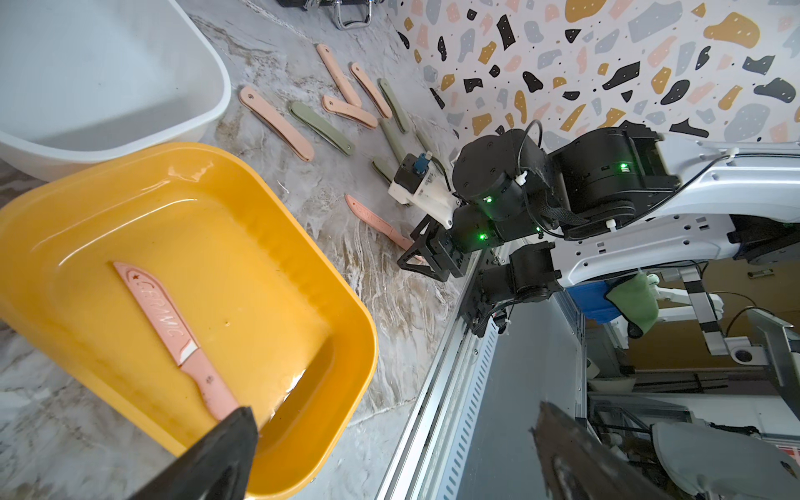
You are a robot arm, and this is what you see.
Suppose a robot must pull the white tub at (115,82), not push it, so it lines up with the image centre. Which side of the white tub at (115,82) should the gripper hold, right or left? right
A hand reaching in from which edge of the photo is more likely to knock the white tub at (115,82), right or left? left
